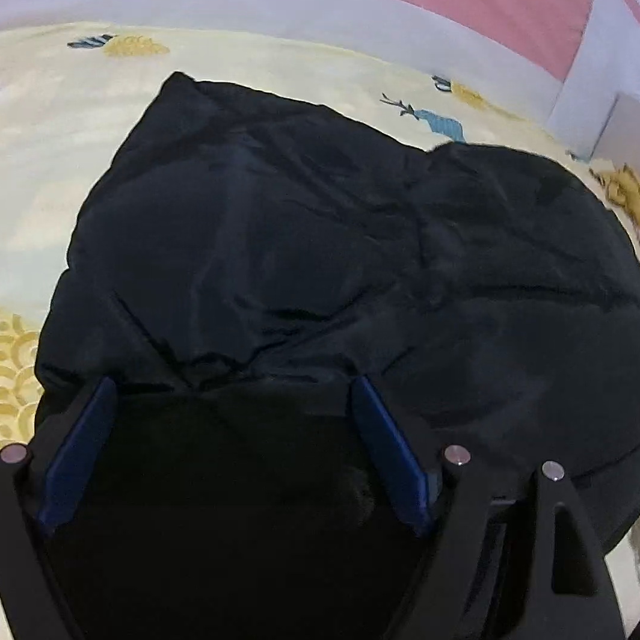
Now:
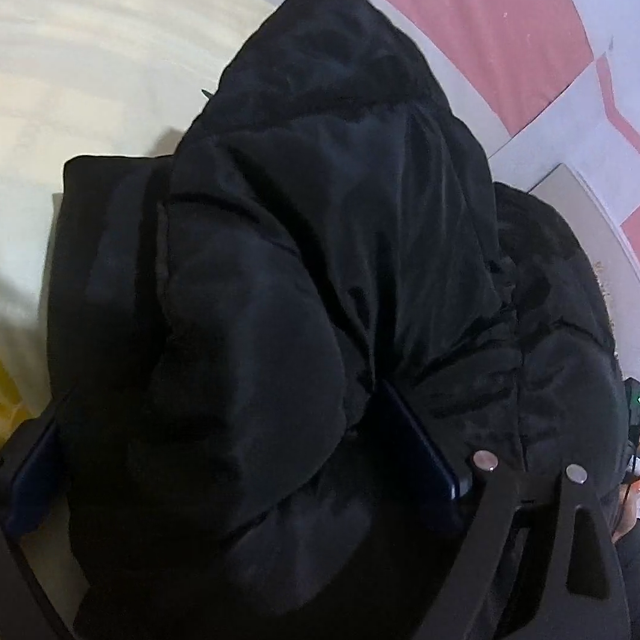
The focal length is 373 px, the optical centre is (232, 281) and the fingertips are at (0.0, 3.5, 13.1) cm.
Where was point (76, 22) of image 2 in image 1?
[106, 122]
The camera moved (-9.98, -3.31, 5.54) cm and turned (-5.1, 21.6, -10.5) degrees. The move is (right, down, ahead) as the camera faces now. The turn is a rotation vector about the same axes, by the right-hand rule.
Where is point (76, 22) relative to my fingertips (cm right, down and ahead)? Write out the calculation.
In image 1: (106, 122)
Lens distortion: too large to triangulate
Estimated depth ~ 20.7 cm
Right of the camera ~ -11.4 cm
Down from the camera ~ -19.0 cm
From the fingertips = (right, down, depth) - fingertips = (-11.4, -19.0, 20.7) - (0.0, 3.5, 13.1) = (-11.4, -22.5, 7.6) cm
If I closed now, would that point be between the fingertips? no
